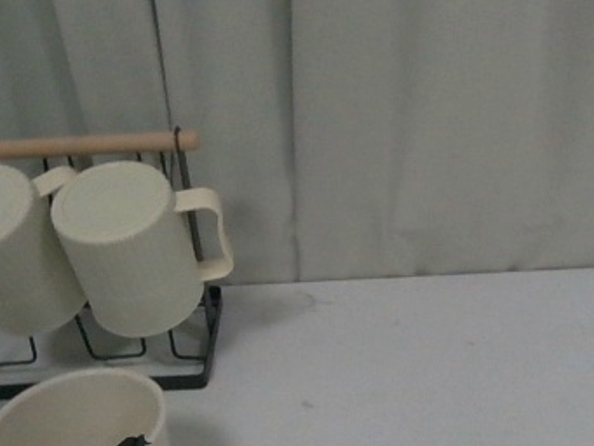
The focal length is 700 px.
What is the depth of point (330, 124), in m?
0.54
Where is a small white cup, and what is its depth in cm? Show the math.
Location: (115, 215)
Opposite edges: (113, 162), (185, 318)
Span in the image = sqrt((185 - 113)**2 + (318 - 162)**2) = 172 px
Actual span ~ 11.4 cm
Distance = focal length * actual span / span in the image = 700 * 11.4 / 172 = 46.4 cm
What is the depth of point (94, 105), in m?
0.52
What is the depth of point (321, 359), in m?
0.55
